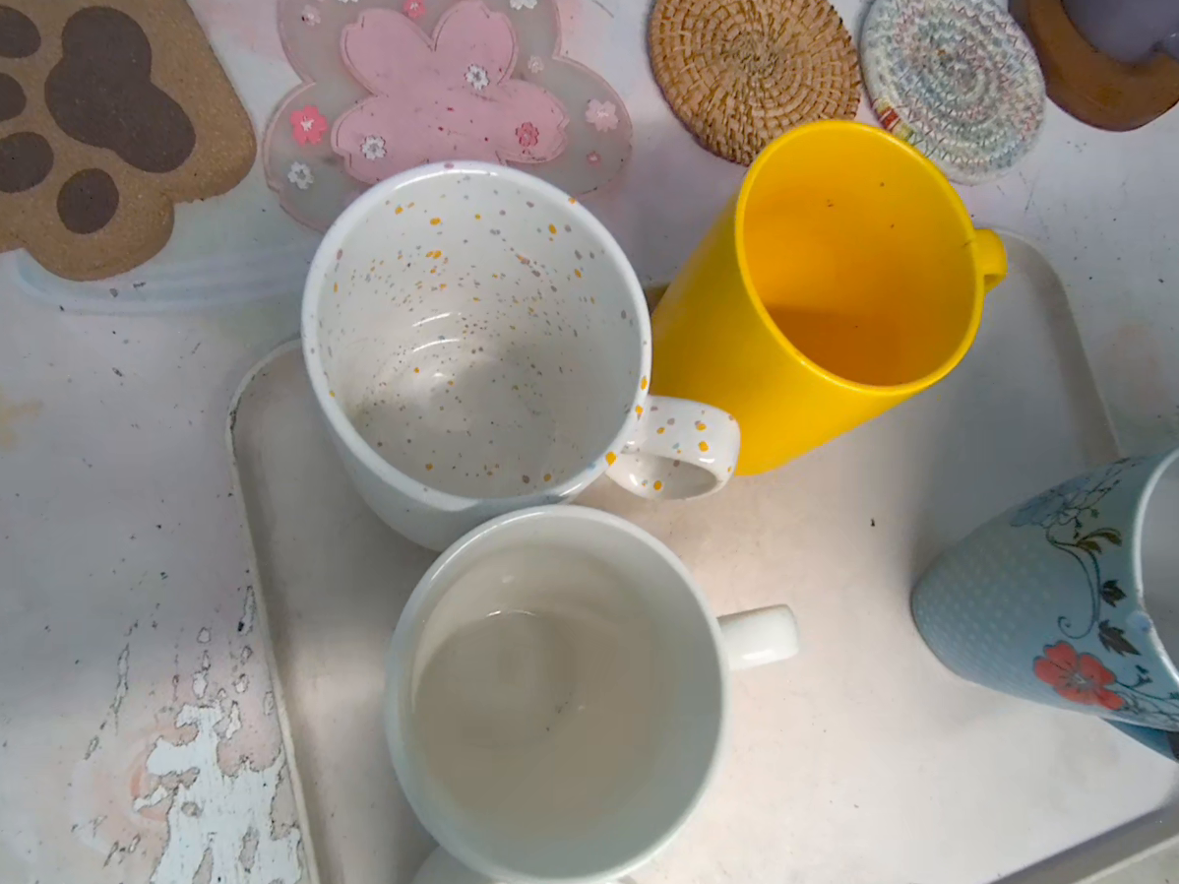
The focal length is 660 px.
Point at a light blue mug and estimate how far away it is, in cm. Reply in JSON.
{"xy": [1134, 552], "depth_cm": 18.8}
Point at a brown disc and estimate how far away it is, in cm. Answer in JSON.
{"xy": [754, 52], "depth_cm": 31.3}
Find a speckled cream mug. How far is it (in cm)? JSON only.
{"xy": [471, 319], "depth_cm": 24.7}
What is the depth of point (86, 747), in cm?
22.0
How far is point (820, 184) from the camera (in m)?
0.213
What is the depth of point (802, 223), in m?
0.231
